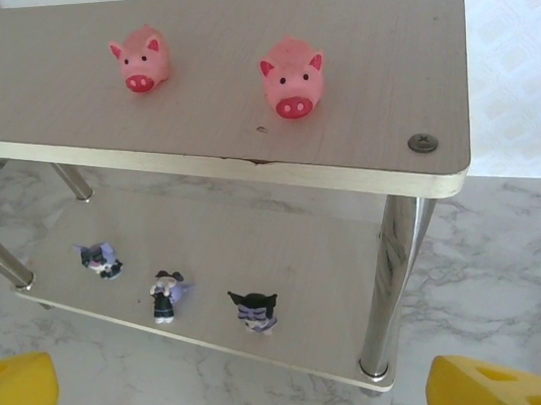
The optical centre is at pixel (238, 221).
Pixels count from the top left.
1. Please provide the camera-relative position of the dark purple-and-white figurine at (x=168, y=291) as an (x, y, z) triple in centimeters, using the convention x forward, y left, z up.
(45.4, 8.0, -8.0)
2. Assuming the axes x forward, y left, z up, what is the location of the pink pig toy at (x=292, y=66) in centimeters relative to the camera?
(19.4, -2.6, 7.5)
